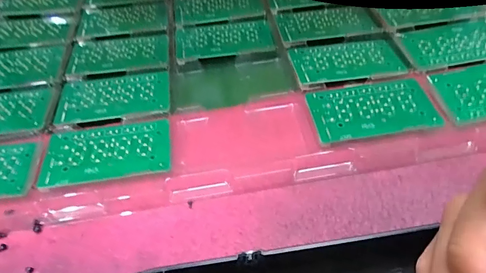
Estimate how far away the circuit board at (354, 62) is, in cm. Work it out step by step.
Opposite edges: (292, 67), (397, 55)
Actual span ≈ 10.6 cm
Span in pixels = √((397 − 292)² + (67 − 55)²) = 106 px
Focal length ≈ 370 px
Depth = focal length × actual span ÷ span in pixels = 370 × 10.6 ÷ 106 = 37.0 cm
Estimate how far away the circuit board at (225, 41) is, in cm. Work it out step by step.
Opposite edges: (175, 46), (272, 34)
Actual span ≈ 11.0 cm
Span in pixels = √((272 − 175)² + (46 − 34)²) = 98 px
Depth = focal length × actual span ÷ span in pixels = 370 × 11.0 ÷ 98 = 41.5 cm
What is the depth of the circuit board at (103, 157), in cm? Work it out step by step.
Opposite edges: (42, 162), (171, 144)
Actual span ≈ 11.1 cm
Span in pixels = √((171 − 42)² + (162 − 144)²) = 130 px
Depth = focal length × actual span ÷ span in pixels = 370 × 11.1 ÷ 130 = 31.6 cm
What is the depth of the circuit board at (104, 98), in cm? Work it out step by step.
Opposite edges: (58, 104), (169, 91)
Actual span ≈ 11.0 cm
Span in pixels = √((169 − 58)² + (104 − 91)²) = 112 px
Depth = focal length × actual span ÷ span in pixels = 370 × 11.0 ÷ 112 = 36.3 cm
